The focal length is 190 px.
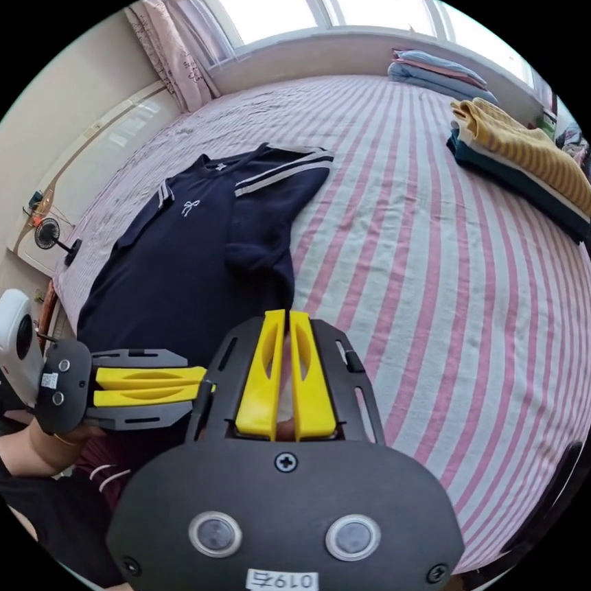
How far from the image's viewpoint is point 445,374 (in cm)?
16.2

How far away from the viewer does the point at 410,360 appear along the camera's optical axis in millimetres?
181

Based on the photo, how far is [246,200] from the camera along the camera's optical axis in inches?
13.86

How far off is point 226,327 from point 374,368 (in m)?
0.199

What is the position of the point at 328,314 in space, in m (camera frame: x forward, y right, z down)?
(0.231, 0.040, 0.022)

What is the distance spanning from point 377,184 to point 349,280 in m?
0.206

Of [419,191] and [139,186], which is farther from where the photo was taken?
[139,186]

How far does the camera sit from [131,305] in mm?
334

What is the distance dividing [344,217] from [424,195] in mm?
157

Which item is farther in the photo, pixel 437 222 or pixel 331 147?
pixel 331 147

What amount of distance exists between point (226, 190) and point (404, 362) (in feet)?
1.547

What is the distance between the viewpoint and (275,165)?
15.33 inches

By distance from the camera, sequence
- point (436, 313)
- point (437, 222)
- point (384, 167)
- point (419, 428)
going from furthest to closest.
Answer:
point (384, 167) > point (437, 222) > point (436, 313) > point (419, 428)

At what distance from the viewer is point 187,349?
257 mm

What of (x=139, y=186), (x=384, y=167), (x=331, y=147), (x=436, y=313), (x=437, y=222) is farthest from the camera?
(x=139, y=186)

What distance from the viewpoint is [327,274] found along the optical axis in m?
0.254

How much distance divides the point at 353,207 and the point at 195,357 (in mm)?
336

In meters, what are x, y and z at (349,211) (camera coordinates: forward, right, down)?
(0.289, 0.087, -0.135)

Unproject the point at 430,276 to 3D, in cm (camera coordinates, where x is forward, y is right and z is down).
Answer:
(21.3, 17.3, -2.8)

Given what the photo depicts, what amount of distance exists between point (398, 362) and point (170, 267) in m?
0.420

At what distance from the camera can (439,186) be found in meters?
0.272

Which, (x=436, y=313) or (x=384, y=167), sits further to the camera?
(x=384, y=167)

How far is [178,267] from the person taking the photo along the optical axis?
0.335m
